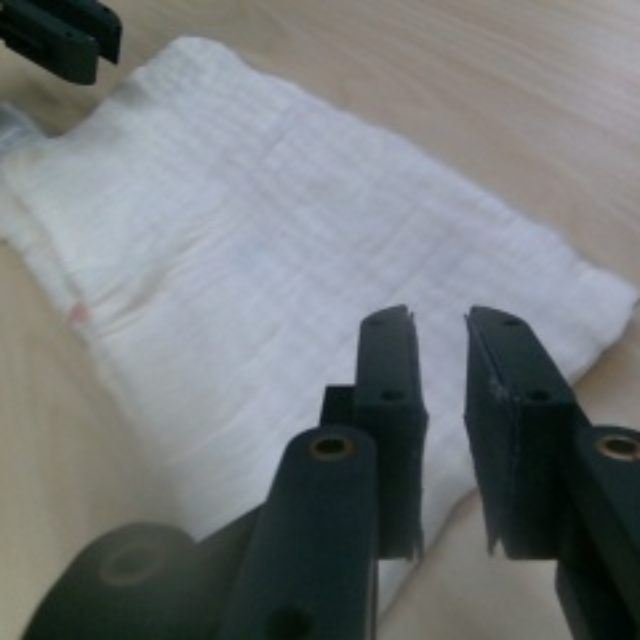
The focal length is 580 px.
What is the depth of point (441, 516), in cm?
14.8
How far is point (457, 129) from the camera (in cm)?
23.8
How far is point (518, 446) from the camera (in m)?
0.074
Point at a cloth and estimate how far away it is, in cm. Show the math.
Position in the image: (230, 220)
Edge pixels: (138, 433), (407, 141)
Apparent span = sqrt((407 - 138)^2 + (433 - 141)^2) = 397 px
Physical span ≈ 15.2 cm
Distance = focal length * physical span / apparent span = 580 * 15.2 / 397 = 22.2 cm
